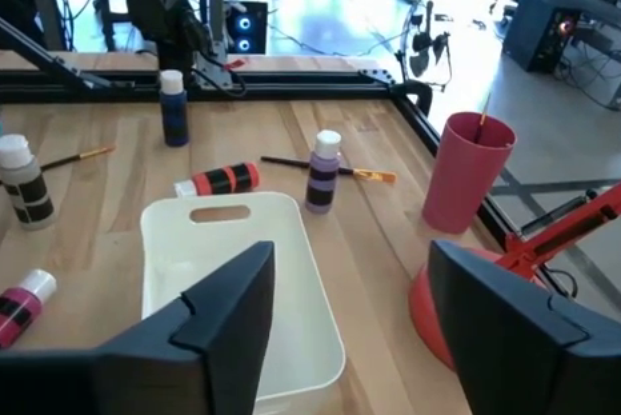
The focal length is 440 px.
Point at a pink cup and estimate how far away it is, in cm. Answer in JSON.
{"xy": [469, 163], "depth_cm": 45.7}
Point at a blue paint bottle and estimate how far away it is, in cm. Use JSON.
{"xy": [172, 94], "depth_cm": 54.8}
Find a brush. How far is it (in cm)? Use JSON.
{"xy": [75, 158], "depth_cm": 54.3}
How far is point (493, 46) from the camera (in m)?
3.76
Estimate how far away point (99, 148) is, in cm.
56.8
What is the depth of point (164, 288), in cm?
40.7
